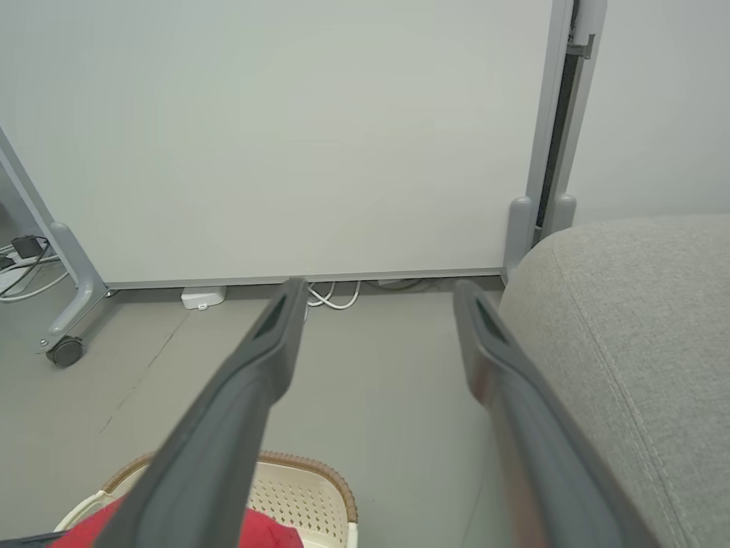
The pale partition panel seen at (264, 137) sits 65.3 centimeters from the camera.
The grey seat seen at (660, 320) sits 26.1 centimeters from the camera.
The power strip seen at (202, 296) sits 89.4 centimeters from the camera.
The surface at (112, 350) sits 81.7 centimeters from the camera.
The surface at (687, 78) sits 52.8 centimeters from the camera.
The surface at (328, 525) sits 42.9 centimeters from the camera.
